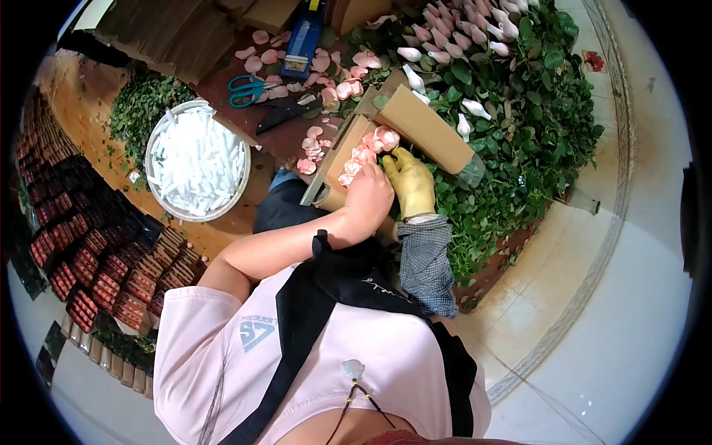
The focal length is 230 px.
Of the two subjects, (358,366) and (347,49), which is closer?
(358,366)

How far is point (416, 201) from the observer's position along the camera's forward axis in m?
0.370

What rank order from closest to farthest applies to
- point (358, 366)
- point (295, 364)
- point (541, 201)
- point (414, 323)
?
point (295, 364) → point (358, 366) → point (414, 323) → point (541, 201)

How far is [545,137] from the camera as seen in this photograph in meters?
0.496

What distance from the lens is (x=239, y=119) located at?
1.433 feet

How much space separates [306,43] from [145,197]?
1588mm

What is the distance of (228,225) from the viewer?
137.1cm

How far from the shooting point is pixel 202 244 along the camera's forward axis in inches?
53.52

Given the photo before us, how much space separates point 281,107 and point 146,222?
1470 mm

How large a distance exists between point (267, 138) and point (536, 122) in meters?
0.781

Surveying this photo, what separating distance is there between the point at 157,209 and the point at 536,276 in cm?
233.6

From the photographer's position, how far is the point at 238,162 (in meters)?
0.887

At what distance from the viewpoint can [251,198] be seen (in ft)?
4.530

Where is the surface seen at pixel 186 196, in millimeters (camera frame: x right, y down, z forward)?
(-779, -114, 867)

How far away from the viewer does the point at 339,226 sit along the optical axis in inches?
12.91

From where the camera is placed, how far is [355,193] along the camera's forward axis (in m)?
0.344

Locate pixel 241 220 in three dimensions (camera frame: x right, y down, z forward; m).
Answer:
(-0.740, -0.004, 1.415)

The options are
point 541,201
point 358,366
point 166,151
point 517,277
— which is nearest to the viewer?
point 358,366

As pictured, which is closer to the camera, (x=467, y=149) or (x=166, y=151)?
(x=467, y=149)

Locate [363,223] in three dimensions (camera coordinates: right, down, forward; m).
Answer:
(0.016, 0.004, 0.328)

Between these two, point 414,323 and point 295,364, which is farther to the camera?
point 414,323

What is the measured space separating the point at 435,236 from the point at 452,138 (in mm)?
188

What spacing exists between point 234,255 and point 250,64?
41.1cm
